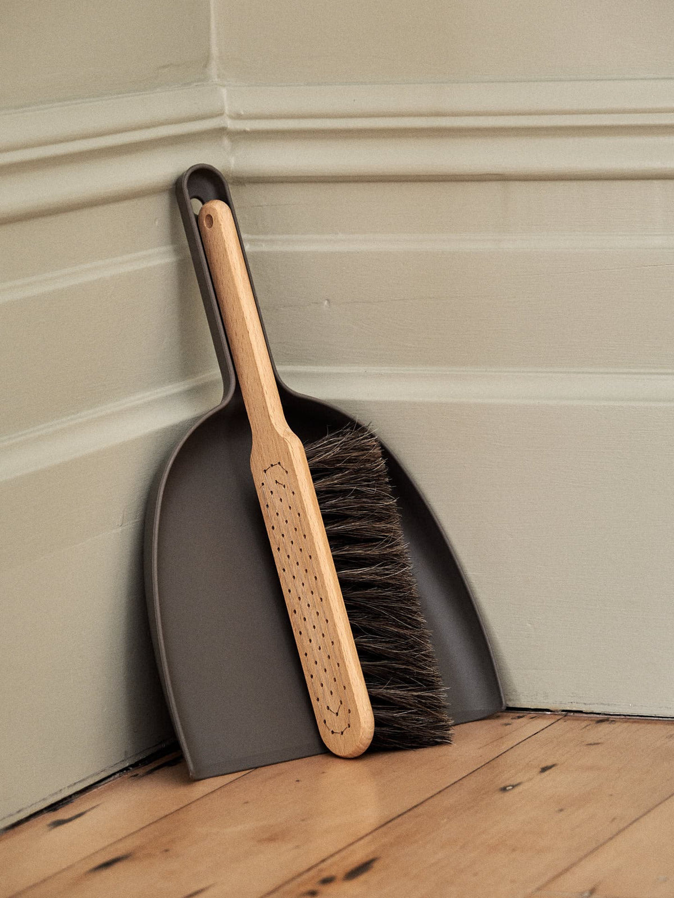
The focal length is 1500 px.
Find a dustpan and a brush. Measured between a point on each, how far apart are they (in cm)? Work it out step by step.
Dustpan: pixel (245, 587), depth ~ 82.6 cm
Brush: pixel (333, 546), depth ~ 84.1 cm
Offset in the image plane ~ 5.4 cm
Depth offset = 84.1 - 82.6 = 1.5 cm
Straight-line distance = sqrt(offset in the image plane**2 + depth offset**2) = sqrt(5.4**2 + 1.5**2) = 5.6 cm
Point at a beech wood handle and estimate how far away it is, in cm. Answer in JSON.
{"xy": [288, 505], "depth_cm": 81.4}
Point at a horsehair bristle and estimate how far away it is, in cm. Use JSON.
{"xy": [380, 589], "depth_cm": 83.4}
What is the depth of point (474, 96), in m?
0.807
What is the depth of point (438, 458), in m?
0.854
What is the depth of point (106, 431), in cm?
80.1
